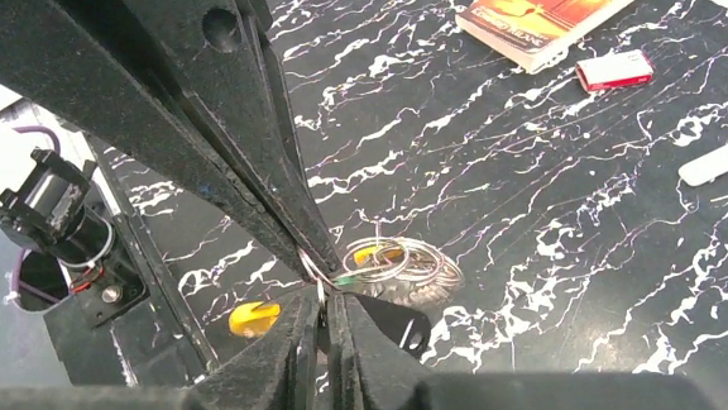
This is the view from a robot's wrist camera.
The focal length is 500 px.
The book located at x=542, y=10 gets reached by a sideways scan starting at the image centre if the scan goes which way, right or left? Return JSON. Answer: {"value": "right"}
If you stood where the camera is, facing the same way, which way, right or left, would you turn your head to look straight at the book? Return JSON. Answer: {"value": "right"}
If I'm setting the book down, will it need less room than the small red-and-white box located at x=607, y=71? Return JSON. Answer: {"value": "no"}
